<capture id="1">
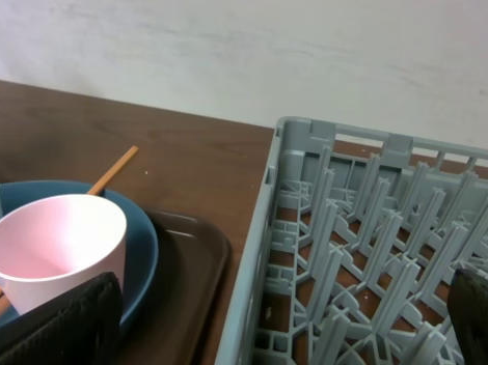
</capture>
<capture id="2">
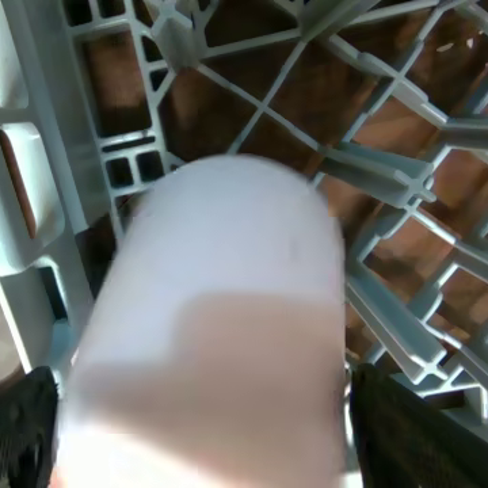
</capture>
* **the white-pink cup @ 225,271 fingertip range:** 3.0 centimeters
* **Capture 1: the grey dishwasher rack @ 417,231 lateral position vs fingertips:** 13.9 centimeters to the right
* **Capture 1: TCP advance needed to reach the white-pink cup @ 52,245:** 12.1 centimeters
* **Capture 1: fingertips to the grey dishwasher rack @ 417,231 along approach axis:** 21.5 centimeters
